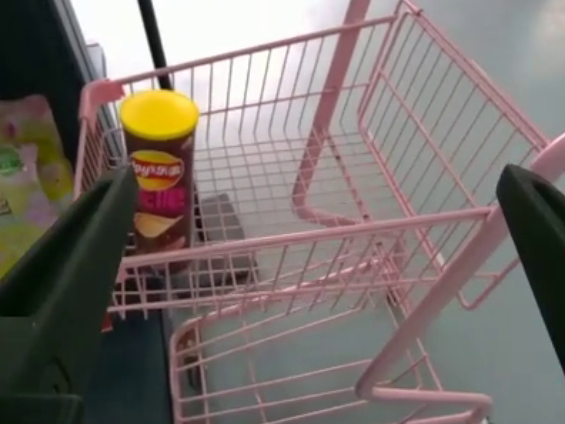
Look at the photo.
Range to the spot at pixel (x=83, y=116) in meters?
0.55 m
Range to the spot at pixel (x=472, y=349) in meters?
1.12 m
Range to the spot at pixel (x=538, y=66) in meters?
2.09 m
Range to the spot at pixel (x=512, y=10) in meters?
2.41 m
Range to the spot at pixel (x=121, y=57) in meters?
1.93 m
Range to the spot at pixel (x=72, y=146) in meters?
0.68 m
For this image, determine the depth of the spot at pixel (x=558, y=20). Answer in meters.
2.34 m
